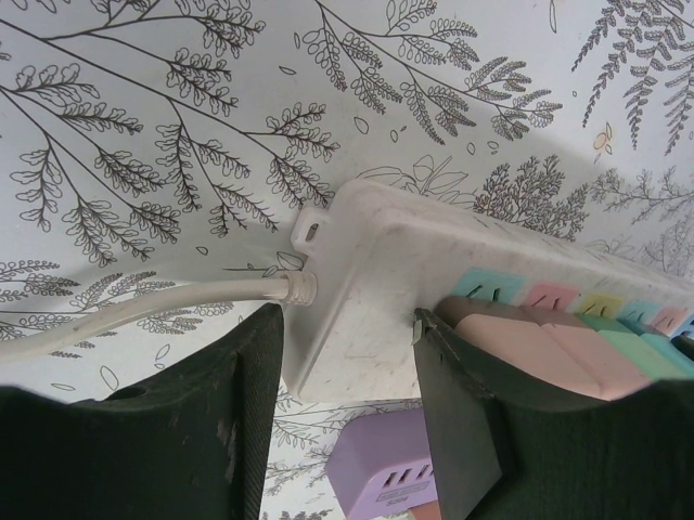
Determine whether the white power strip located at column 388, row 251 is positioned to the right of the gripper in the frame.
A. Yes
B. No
A.
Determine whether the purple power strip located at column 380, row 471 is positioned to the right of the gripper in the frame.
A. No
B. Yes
B.
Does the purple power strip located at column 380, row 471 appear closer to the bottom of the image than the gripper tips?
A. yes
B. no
A.
